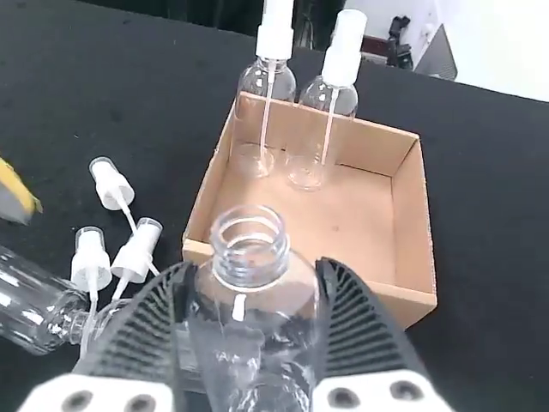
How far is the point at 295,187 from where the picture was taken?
344 millimetres

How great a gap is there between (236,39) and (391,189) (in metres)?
0.253

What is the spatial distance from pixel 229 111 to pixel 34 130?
174 millimetres

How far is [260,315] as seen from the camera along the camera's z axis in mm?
105

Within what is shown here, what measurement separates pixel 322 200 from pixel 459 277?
12.9cm

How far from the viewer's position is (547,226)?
14.65 inches

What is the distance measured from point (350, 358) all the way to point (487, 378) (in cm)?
25.6

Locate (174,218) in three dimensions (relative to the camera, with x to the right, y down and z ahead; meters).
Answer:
(-0.075, 0.012, 0.316)

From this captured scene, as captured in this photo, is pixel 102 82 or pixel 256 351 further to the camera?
pixel 102 82

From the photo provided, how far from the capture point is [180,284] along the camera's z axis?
11.3 cm

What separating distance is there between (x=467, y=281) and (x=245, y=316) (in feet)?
0.907

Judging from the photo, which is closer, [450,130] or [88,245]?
[88,245]

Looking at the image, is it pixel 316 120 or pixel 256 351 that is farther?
pixel 316 120

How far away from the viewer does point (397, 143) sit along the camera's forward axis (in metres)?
0.347

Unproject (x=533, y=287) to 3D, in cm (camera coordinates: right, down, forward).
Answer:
(22.4, 7.1, 32.9)

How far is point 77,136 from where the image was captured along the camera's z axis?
340 mm

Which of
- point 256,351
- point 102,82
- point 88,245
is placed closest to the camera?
point 256,351

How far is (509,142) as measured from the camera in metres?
0.428

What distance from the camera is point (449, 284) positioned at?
1.041 ft

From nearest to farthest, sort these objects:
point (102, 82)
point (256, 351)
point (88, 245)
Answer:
point (256, 351) → point (88, 245) → point (102, 82)

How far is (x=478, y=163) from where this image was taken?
40.2 centimetres

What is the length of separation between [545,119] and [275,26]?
1.233 ft

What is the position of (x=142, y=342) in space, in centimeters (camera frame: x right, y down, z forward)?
(-2.9, 3.2, 9.2)
